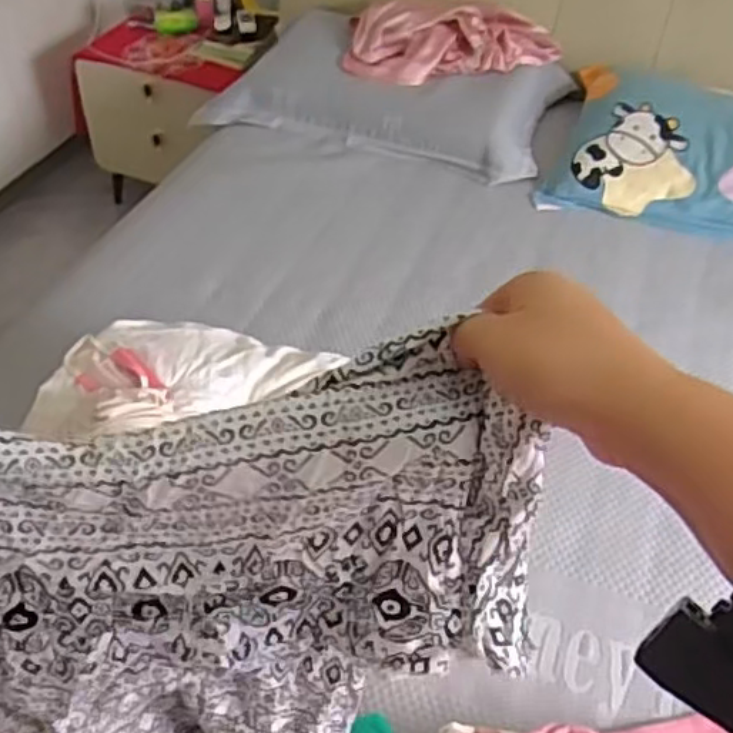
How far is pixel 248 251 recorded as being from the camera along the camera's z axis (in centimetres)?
153.1

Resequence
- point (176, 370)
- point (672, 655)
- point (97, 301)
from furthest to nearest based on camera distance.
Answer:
point (97, 301) > point (176, 370) > point (672, 655)

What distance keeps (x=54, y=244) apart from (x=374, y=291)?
4.230 ft

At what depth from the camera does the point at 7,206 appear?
233.9 cm

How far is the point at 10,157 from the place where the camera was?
2346 mm

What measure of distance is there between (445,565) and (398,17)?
1.627 m

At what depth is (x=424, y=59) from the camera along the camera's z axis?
1.781 m

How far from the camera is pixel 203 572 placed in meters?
0.417

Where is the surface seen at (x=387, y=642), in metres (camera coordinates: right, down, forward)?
(0.011, 0.143, 0.442)

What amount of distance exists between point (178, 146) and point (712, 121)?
4.172ft

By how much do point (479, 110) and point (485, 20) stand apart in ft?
0.745

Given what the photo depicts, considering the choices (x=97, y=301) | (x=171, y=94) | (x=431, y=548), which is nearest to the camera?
(x=431, y=548)

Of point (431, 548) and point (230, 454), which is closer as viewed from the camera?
point (230, 454)

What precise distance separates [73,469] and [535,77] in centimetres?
165.1

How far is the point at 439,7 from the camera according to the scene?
1818mm

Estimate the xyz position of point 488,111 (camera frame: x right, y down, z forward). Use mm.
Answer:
(247, -516, 1747)

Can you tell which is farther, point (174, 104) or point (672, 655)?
point (174, 104)

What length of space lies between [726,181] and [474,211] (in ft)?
1.547

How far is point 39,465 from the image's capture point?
0.357 m

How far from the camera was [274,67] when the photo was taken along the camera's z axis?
1.816m

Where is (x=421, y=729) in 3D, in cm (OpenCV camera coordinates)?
(6.1, 40.1, 93.9)

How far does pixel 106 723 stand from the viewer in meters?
0.540

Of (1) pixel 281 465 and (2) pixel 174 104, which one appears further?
(2) pixel 174 104
